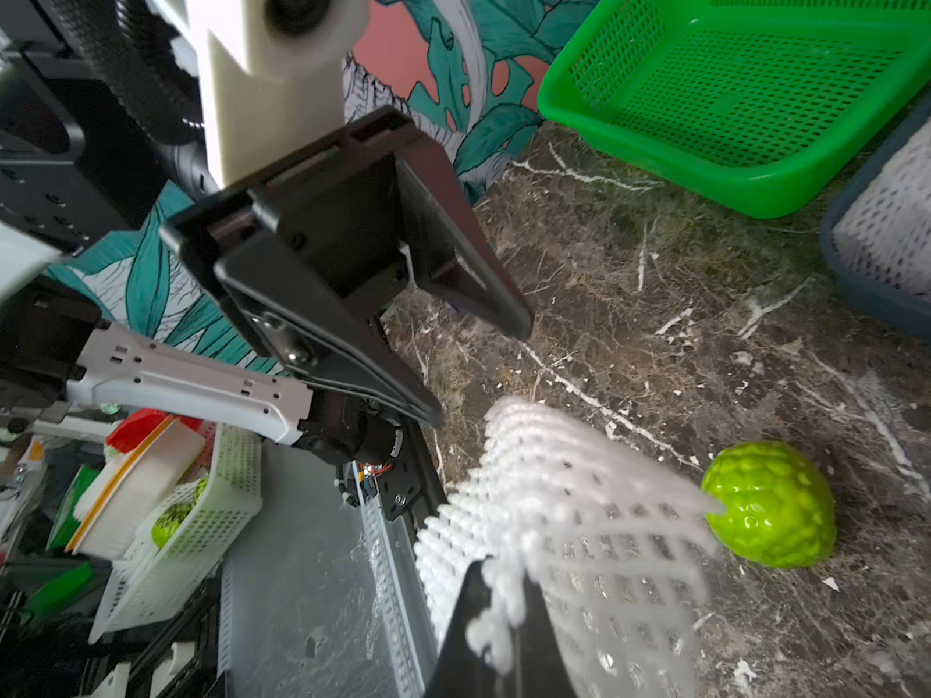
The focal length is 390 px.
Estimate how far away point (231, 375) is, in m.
0.411
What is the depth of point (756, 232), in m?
0.375
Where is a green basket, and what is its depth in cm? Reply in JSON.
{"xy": [725, 174], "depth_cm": 30.7}
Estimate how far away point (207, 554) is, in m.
0.673
